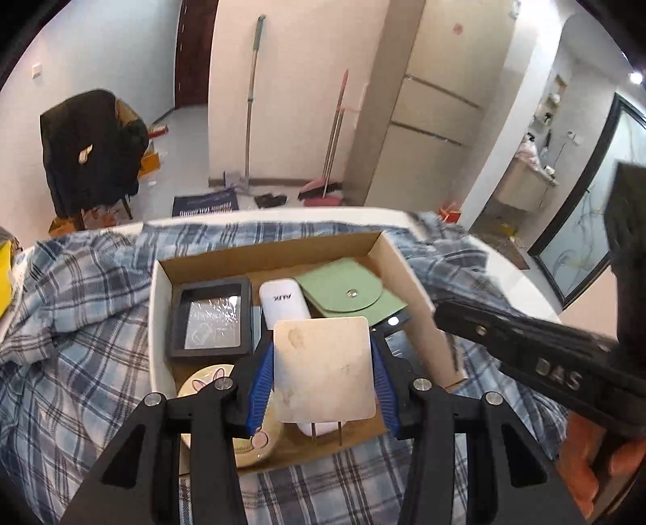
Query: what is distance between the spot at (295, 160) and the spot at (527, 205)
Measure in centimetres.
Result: 195.1 centimetres
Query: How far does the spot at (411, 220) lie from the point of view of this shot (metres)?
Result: 0.388 metres
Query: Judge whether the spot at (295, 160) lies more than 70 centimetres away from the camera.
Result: yes
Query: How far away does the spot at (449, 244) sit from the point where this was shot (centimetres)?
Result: 32.1 centimetres
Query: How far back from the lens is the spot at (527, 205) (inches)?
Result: 60.3 inches
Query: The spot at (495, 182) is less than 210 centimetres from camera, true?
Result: yes
